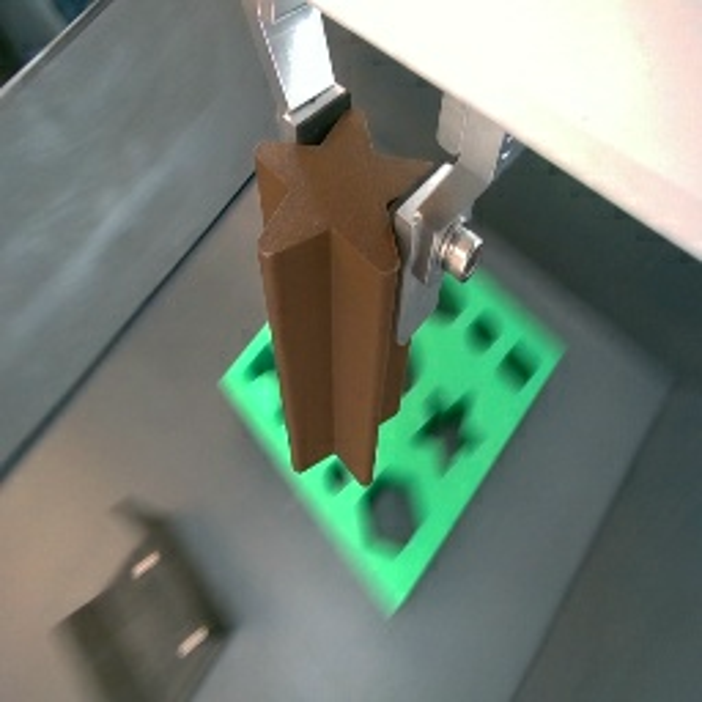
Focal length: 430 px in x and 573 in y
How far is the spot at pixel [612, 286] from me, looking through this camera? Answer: From the lens, the spot at pixel [612, 286] is about 16.4in away.
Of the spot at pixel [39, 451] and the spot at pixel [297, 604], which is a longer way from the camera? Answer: In this photo, of the spot at pixel [39, 451] and the spot at pixel [297, 604], the more distant one is the spot at pixel [39, 451].
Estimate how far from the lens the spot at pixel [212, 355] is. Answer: The spot at pixel [212, 355] sits 19.4in from the camera.
